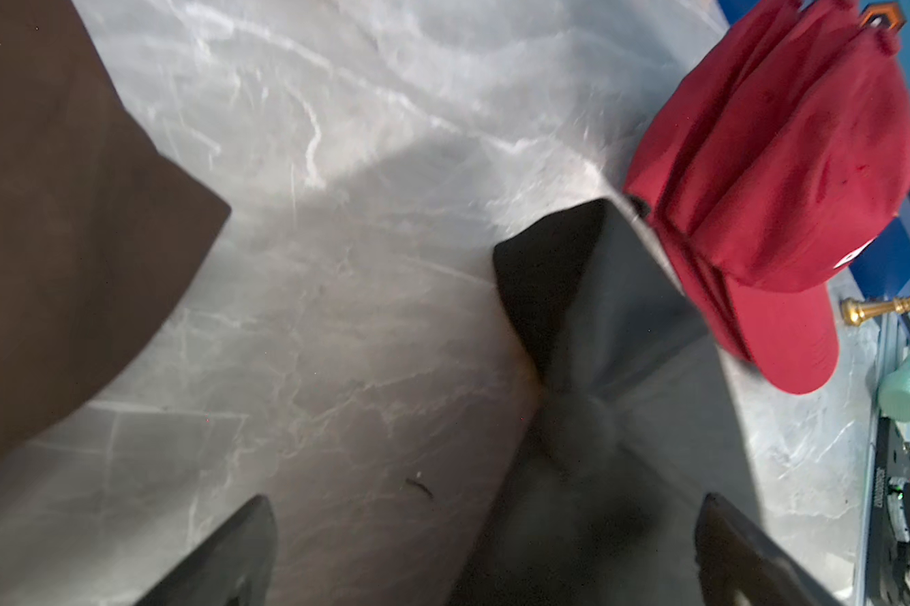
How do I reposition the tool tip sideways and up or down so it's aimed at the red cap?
6.4 inches right and 0.7 inches up
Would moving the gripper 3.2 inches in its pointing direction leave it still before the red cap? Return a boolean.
true
